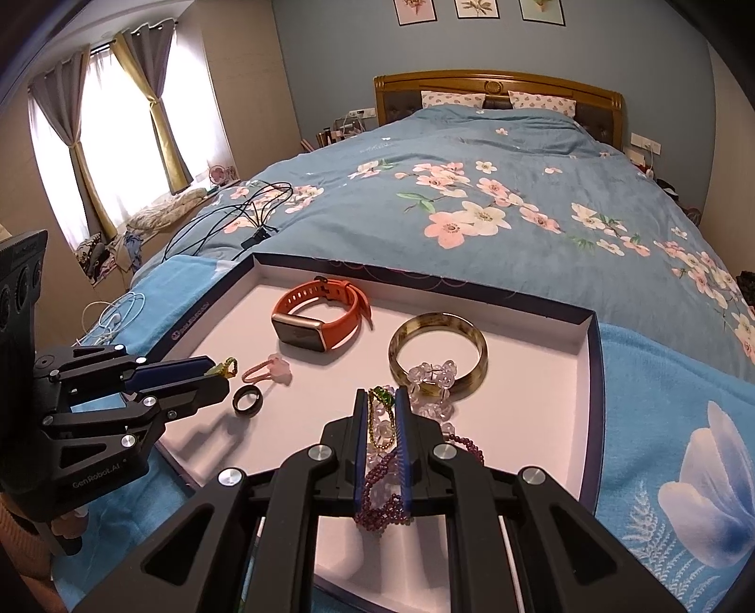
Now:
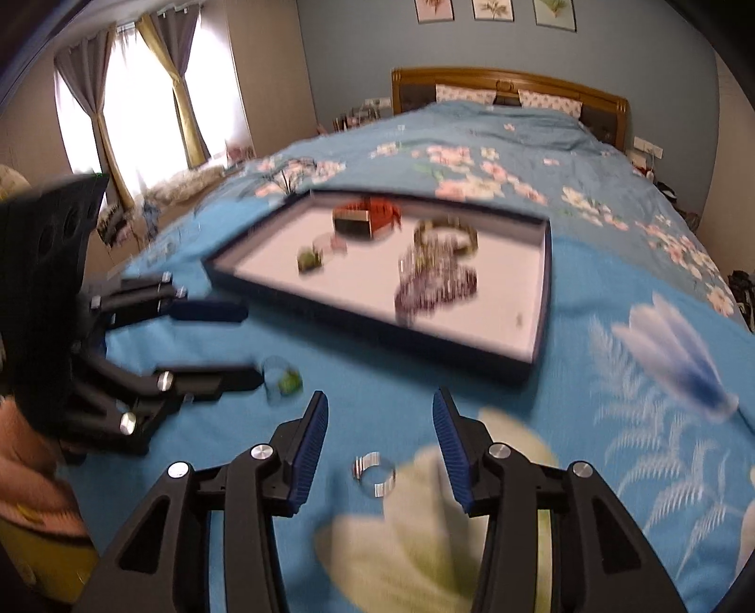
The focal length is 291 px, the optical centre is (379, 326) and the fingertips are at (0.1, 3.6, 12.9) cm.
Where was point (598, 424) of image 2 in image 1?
out of view
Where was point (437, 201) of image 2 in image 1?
[424, 280]
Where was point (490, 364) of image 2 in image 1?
out of view
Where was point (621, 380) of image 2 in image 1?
[653, 572]
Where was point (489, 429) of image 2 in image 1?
out of view
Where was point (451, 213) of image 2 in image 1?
[445, 301]
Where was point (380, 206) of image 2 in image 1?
[341, 289]
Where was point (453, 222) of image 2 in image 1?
[449, 320]
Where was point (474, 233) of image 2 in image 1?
[482, 339]
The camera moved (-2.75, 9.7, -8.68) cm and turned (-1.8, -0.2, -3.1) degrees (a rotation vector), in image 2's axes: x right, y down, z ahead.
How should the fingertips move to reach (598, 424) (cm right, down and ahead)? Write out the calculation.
Same point in image 1: out of view, so can't triangulate
Estimated depth ~ 12.7 cm
Right of the camera ~ 12.9 cm
Down from the camera ~ 5.8 cm
From the fingertips = (right, down, depth) - fingertips = (12.9, 5.8, 12.7) - (0.1, 3.6, 12.9) = (12.8, 2.2, -0.2) cm
Between the fingers? no
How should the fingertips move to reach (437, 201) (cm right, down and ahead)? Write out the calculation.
Same point in image 1: (424, 280)
Lens distortion: too large to triangulate
Estimated depth ~ 28.4 cm
Right of the camera ~ 6.2 cm
Down from the camera ~ -13.4 cm
From the fingertips = (right, down, depth) - fingertips = (6.2, -13.4, 28.4) - (0.1, 3.6, 12.9) = (6.1, -17.0, 15.5) cm
Between the fingers? no
